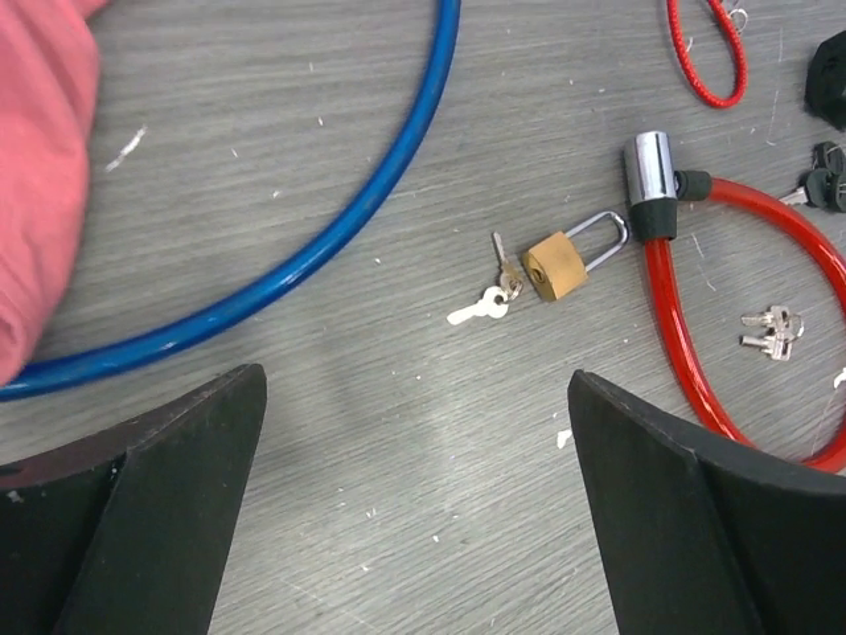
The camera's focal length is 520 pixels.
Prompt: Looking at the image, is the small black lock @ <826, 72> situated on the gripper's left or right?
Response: right

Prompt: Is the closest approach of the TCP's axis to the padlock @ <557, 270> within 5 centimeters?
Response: nope

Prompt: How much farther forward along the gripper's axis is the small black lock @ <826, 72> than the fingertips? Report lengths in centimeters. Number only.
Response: 28.9

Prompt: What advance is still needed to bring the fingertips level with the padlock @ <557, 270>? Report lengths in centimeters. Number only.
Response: 10.5

